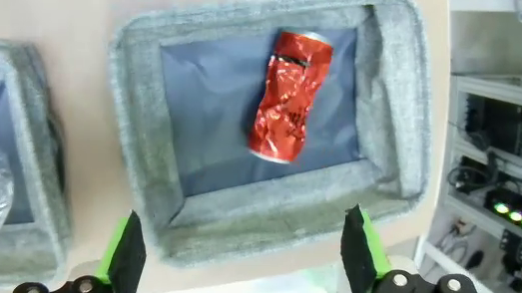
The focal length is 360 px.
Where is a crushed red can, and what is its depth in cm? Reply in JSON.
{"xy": [287, 96], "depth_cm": 33.3}
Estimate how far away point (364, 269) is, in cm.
10.5
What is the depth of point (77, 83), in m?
0.328
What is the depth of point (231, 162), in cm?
37.4
